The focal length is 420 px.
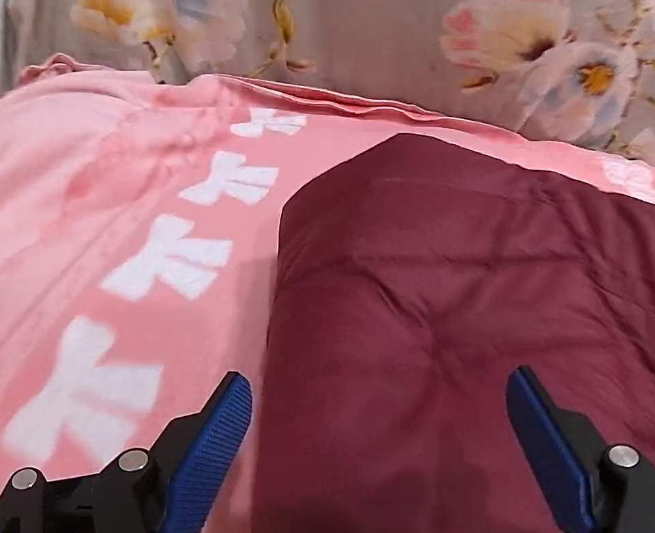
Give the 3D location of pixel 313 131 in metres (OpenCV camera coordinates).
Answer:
(-0.022, -0.183, 0.552)

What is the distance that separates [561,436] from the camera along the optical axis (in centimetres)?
7.6

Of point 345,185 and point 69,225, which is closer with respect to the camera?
point 345,185

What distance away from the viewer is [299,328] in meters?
0.19

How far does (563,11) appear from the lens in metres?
0.43

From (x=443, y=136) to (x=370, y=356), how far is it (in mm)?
482

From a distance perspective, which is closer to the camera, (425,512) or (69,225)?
(425,512)

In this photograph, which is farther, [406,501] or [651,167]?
[651,167]

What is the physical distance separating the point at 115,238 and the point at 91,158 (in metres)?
0.12

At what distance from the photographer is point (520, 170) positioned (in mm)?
258

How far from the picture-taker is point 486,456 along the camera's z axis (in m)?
0.13

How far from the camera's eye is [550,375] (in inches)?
6.06

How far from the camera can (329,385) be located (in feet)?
0.53

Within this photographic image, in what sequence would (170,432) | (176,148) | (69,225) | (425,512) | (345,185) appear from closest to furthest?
(170,432) < (425,512) < (345,185) < (69,225) < (176,148)

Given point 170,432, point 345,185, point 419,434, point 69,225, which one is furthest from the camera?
point 69,225

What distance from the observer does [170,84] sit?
1.937ft

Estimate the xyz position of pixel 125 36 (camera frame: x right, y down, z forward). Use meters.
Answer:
(-0.321, -0.345, 0.521)

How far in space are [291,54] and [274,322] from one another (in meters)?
0.48

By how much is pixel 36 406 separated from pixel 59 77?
1.572 feet

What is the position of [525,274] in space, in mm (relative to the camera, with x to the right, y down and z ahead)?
(100, 4, 195)

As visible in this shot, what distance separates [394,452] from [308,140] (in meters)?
0.46

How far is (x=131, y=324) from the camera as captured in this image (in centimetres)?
28.0

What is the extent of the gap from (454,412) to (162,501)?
0.371ft
